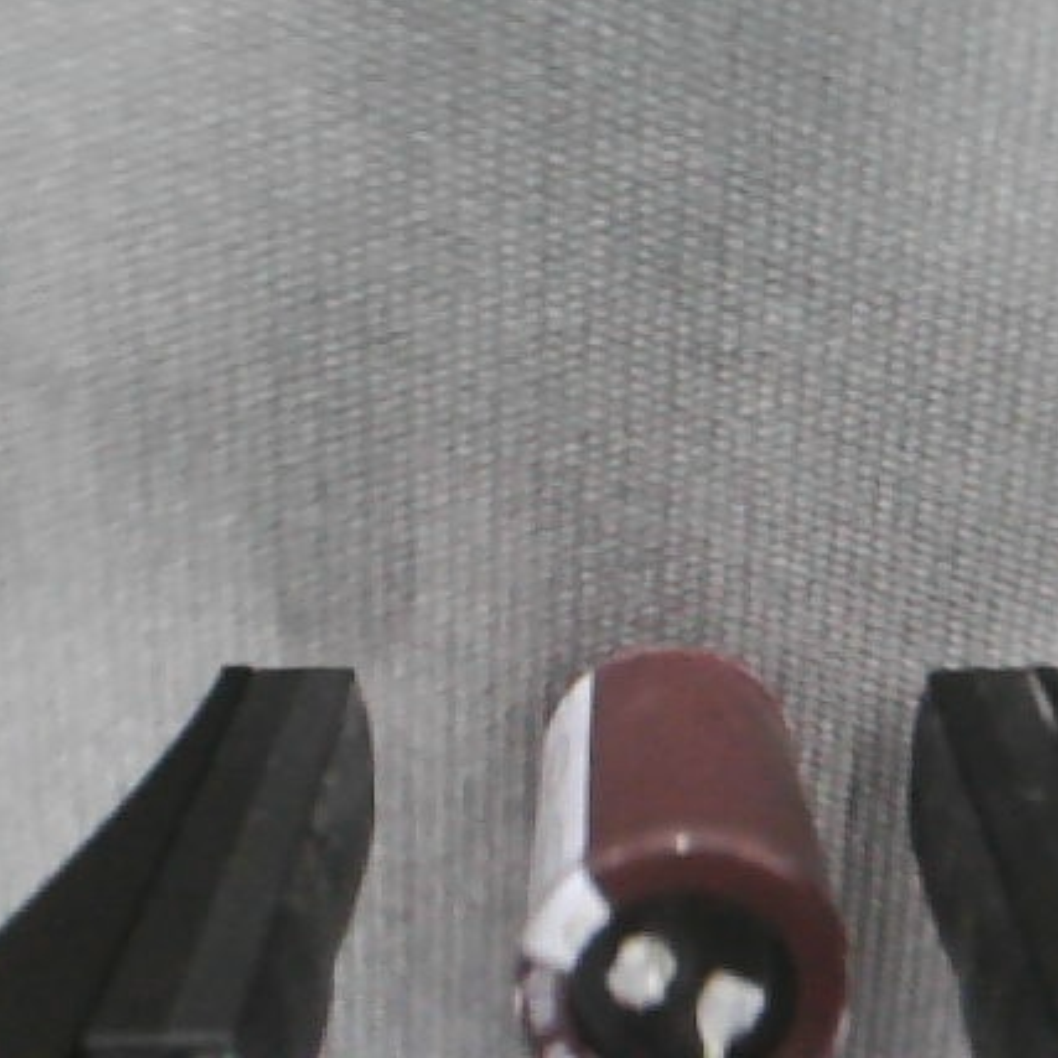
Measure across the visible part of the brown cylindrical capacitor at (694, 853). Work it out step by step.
Real size ≈ 2.7 cm
Opposite edges: (533, 853), (821, 853)
Size in pixels = 821 - 533 = 288 px
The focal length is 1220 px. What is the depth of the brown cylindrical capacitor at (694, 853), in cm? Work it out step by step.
Distance = focal length · real size / size in pixels = 1220 · 2.7 / 288 = 11.4 cm
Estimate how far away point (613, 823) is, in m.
0.11
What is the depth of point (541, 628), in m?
0.14
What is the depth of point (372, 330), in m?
0.13
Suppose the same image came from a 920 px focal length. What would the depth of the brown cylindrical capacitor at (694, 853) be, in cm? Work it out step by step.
Distance = focal length · real size / size in pixels = 920 · 2.7 / 288 = 8.6 cm
